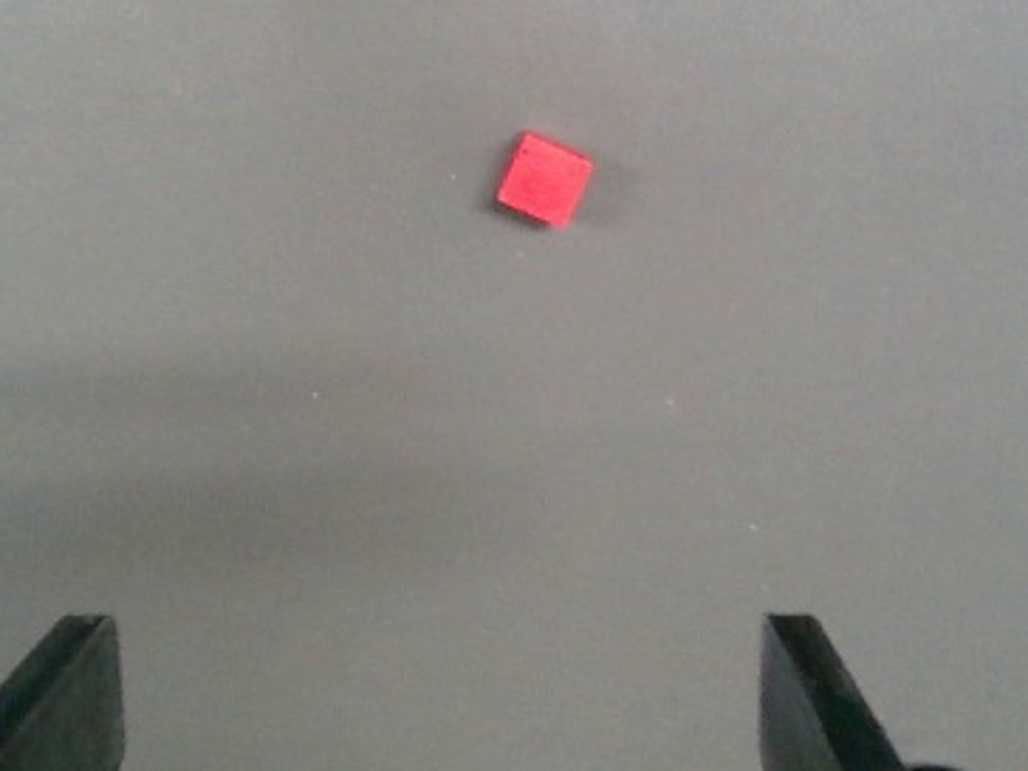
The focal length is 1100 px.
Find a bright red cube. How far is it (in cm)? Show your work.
Pixel: (549, 173)
Endpoints: (510, 166), (580, 196)
Apparent size = √((580 − 510)² + (196 − 166)²) = 76 px
True size ≈ 3.8 cm
Depth = focal length × true size ÷ apparent size = 1100 × 3.8 ÷ 76 = 55.0 cm
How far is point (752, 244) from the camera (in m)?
0.571
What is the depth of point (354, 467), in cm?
59.1
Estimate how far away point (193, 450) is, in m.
0.589
